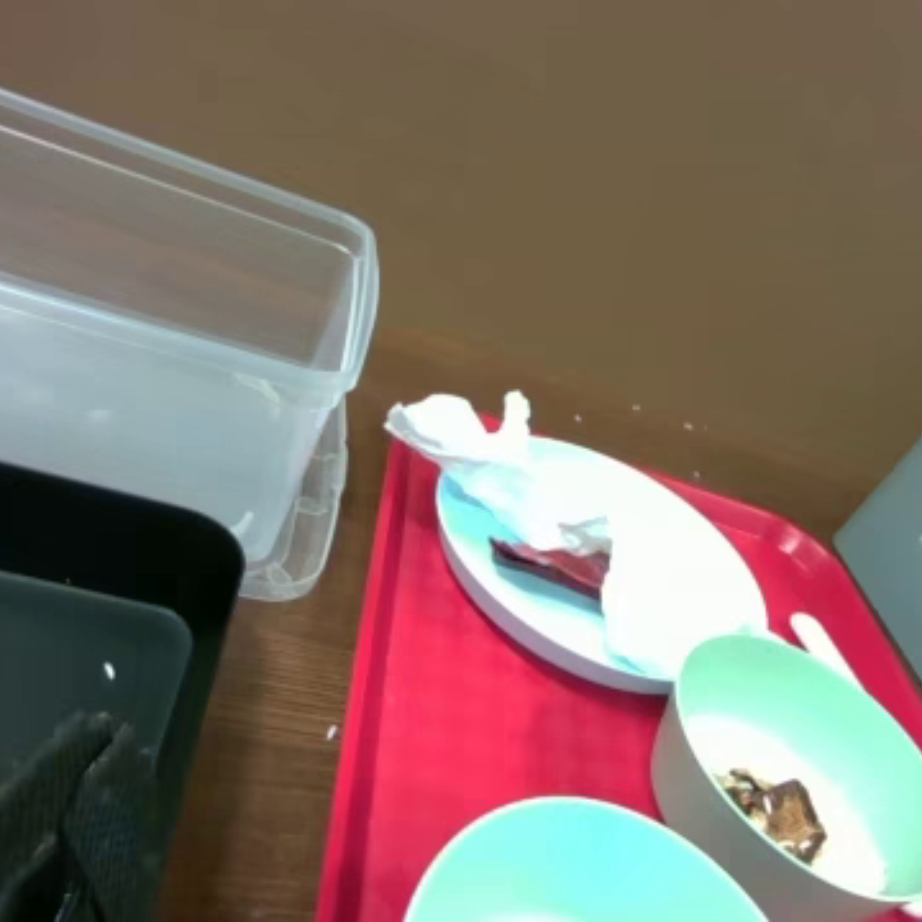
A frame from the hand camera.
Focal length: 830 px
[INFO] the green-white bowl at x=559, y=859 separation from fingertips: 17.3 cm.
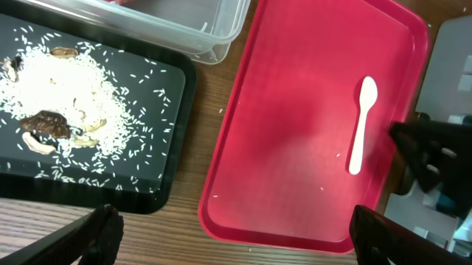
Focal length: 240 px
[INFO] the white spoon at x=367, y=99 separation from fingertips: 36.1 cm.
